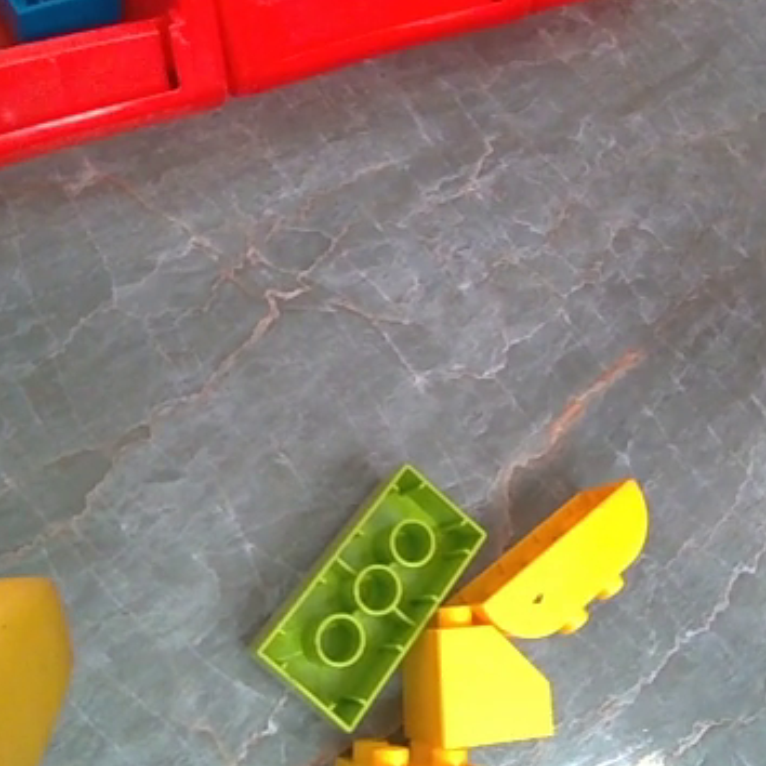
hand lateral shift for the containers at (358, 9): Left: 1.5 in
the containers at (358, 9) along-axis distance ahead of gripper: 8.2 in
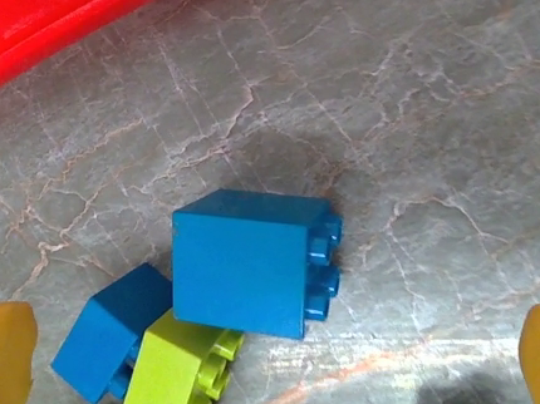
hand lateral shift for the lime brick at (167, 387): Left: 1.3 in
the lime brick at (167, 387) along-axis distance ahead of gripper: 1.1 in
